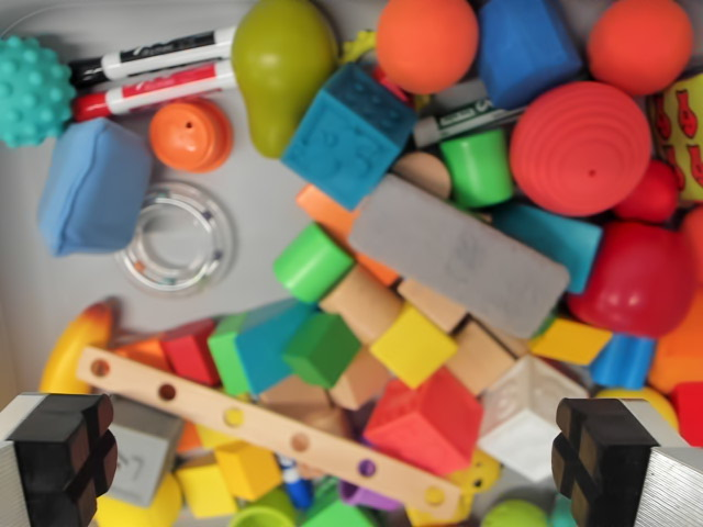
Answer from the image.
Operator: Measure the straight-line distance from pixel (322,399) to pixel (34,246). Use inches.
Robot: 9.3
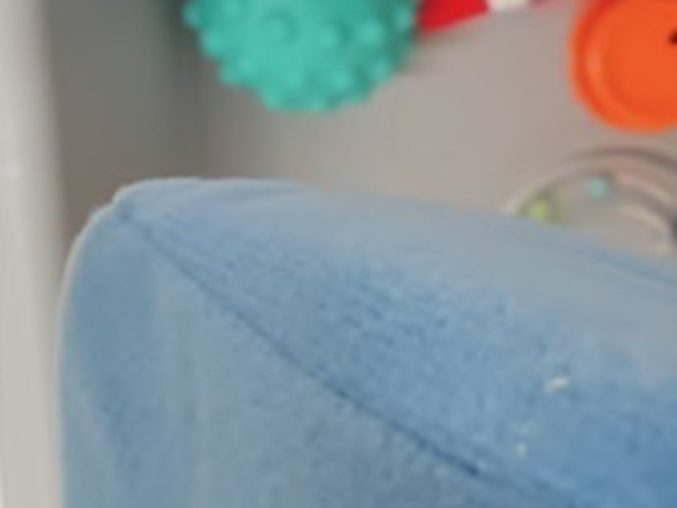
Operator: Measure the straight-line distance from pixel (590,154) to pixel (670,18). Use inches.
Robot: 2.2
